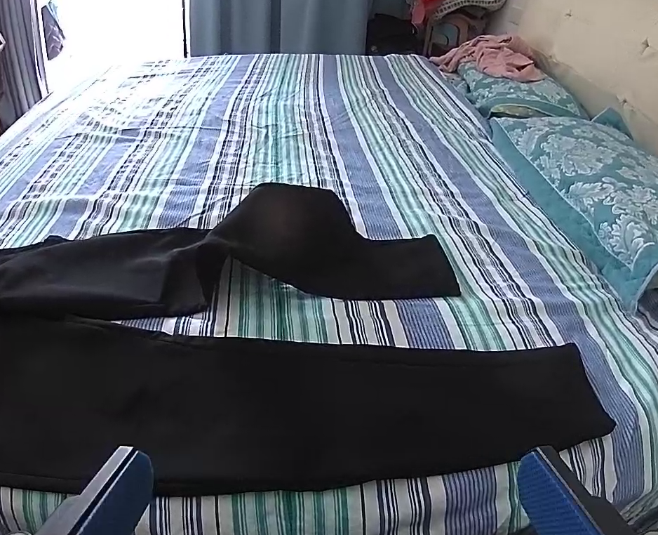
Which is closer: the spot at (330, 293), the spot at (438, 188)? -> The spot at (330, 293).
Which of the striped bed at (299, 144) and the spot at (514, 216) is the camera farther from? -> The striped bed at (299, 144).
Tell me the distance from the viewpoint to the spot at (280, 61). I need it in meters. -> Around 1.548 meters.
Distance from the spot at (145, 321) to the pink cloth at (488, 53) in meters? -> Around 1.490 meters.
